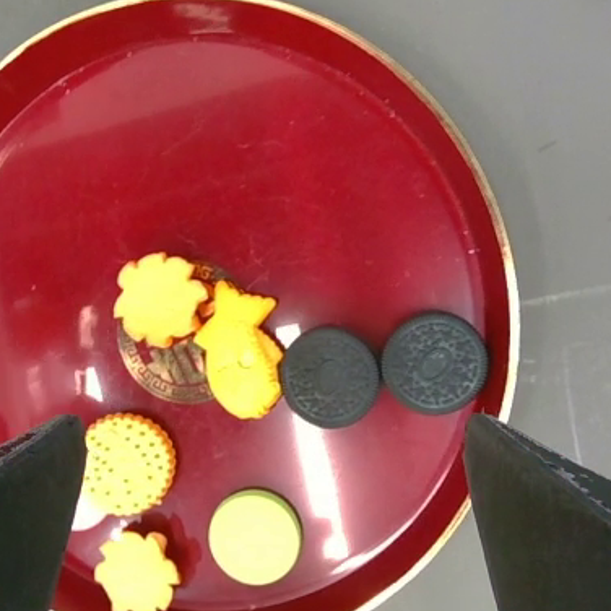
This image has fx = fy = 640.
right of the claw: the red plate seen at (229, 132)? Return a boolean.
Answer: False
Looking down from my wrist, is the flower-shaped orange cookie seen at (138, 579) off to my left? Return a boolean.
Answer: True
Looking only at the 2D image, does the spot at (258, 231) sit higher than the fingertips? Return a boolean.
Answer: True
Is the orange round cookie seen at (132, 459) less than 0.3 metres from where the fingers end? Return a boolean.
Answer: True
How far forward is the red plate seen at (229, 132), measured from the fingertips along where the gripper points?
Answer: Approx. 7.4 inches
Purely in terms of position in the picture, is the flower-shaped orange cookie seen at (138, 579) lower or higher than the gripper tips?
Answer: Lower
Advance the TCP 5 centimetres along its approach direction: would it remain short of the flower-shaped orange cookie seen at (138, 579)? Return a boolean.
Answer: False
